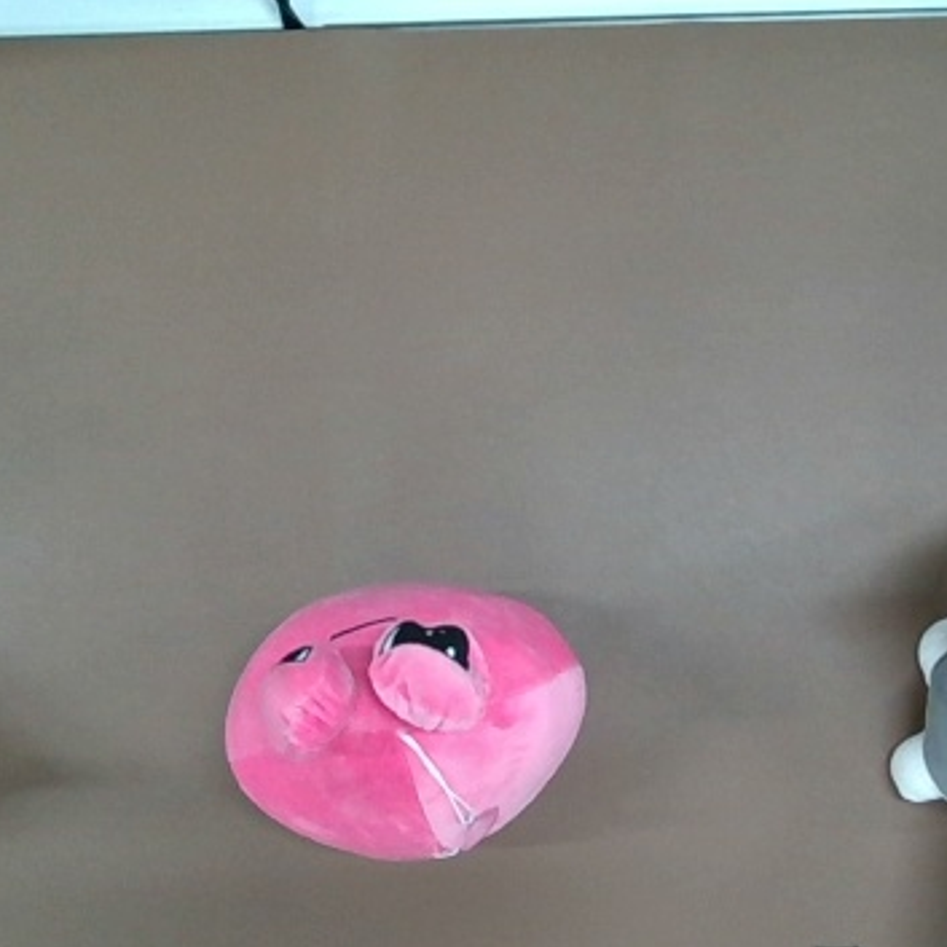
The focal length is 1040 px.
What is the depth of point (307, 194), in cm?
63.9
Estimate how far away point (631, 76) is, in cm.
64.0
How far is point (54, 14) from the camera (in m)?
0.632
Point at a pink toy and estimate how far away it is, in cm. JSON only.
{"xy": [403, 714], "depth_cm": 46.2}
